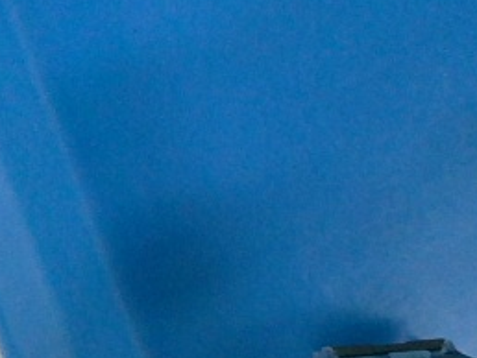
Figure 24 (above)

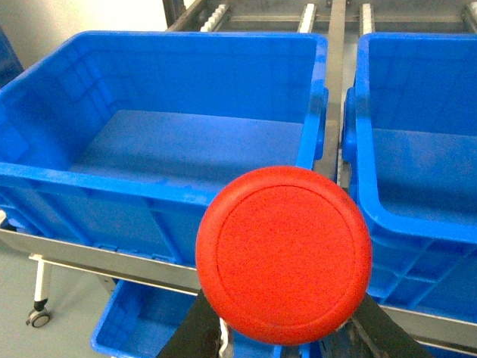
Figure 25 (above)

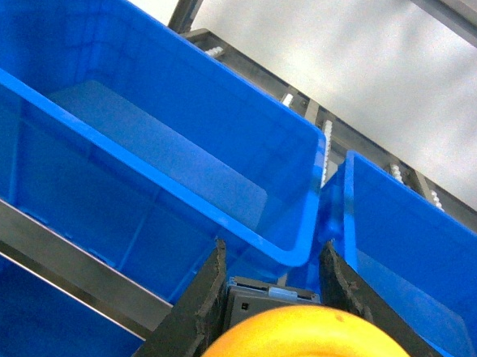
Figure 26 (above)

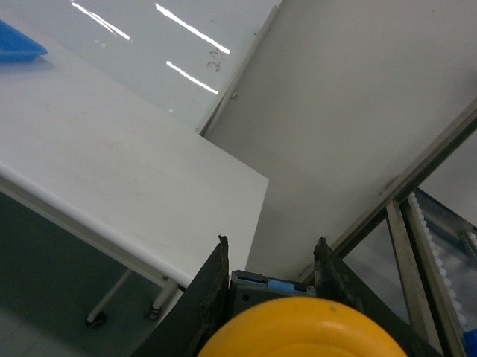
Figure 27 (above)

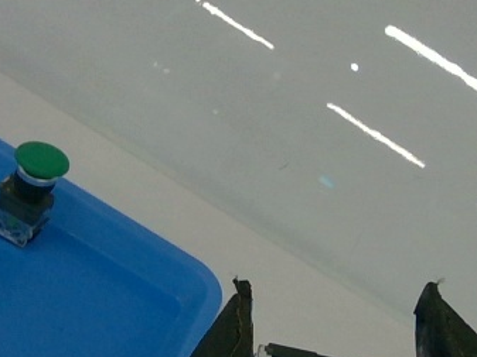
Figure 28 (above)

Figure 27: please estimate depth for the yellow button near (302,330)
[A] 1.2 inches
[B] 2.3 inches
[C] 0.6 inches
B
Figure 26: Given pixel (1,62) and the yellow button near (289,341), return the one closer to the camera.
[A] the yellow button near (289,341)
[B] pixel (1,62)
A
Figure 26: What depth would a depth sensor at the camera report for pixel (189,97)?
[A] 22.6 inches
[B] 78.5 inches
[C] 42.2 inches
A
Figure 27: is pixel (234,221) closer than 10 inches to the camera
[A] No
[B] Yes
A
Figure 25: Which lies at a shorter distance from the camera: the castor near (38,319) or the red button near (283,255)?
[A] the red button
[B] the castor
A
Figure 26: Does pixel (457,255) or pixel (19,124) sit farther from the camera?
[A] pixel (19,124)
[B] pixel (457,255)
B
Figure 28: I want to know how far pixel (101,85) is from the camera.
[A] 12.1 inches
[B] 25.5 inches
B
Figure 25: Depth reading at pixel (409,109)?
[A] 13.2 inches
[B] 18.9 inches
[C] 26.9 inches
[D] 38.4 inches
B
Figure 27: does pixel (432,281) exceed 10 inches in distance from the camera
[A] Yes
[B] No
A
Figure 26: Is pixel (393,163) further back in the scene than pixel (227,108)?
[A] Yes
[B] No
A
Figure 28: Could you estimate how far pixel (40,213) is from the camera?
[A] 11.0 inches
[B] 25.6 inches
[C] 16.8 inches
C
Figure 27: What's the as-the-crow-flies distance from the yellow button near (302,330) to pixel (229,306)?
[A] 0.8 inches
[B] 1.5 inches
B
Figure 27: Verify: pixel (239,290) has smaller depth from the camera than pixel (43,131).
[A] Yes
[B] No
A
